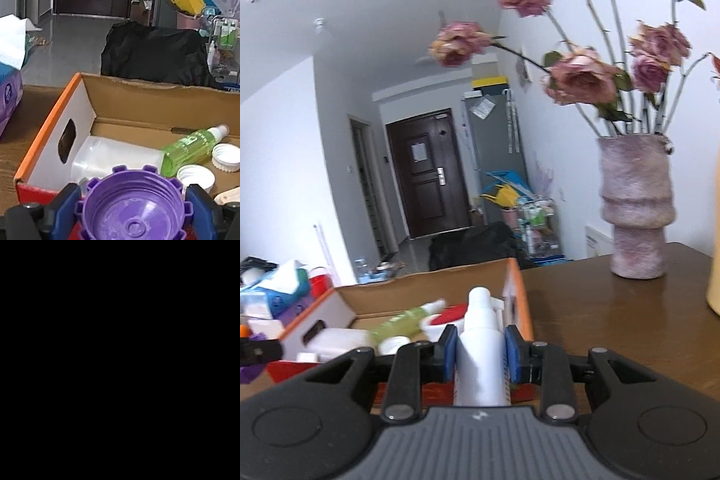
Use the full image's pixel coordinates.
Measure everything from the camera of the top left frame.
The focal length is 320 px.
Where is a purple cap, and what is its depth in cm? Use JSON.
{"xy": [132, 217], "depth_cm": 14.7}
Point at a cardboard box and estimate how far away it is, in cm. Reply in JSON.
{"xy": [47, 144], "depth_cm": 28.4}
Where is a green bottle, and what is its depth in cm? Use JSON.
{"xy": [189, 147], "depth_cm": 36.1}
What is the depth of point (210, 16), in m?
2.06
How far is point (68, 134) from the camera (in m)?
0.34
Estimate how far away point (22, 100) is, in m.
0.48
